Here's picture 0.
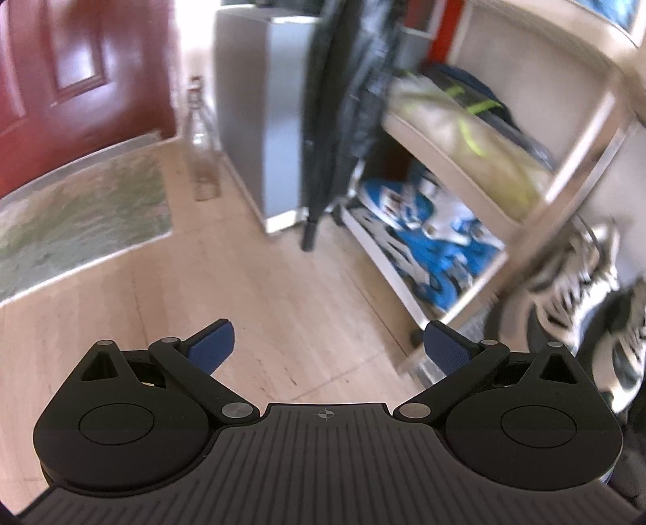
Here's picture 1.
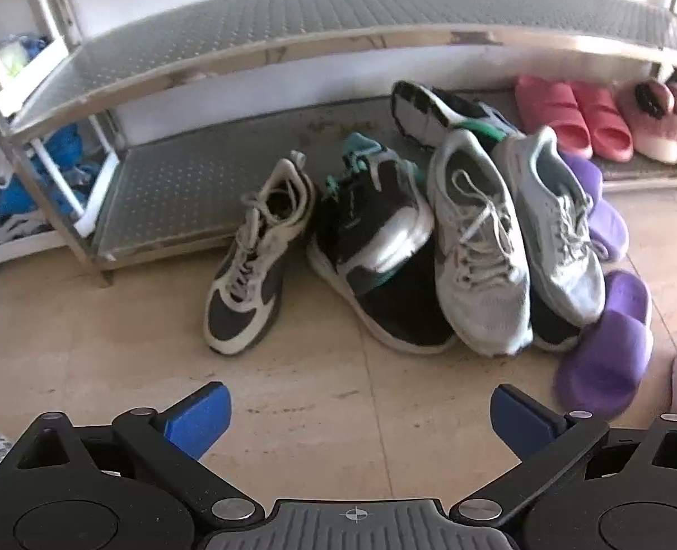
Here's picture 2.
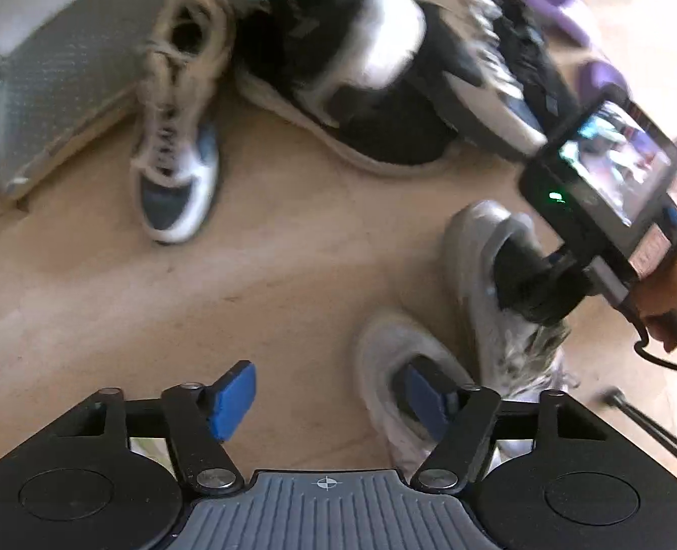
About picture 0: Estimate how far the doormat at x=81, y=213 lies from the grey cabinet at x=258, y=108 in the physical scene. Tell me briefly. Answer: 0.626 meters
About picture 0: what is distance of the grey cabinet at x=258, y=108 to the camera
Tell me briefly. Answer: I'd say 0.463 meters.
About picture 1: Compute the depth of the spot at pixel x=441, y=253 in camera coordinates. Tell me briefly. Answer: 0.425 meters from the camera.
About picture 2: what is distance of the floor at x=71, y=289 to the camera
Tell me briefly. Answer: Approximately 0.367 meters.
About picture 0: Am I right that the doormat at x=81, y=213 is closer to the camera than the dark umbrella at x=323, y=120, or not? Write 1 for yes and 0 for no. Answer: 0
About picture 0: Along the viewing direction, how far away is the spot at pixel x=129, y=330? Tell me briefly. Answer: Around 0.489 meters.
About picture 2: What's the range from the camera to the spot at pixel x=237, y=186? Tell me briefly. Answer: I'd estimate 0.372 meters.
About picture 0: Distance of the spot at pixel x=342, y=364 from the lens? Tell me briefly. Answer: I'd say 0.527 meters.
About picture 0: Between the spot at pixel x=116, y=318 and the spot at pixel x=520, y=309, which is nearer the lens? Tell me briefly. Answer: The spot at pixel x=520, y=309, I think.
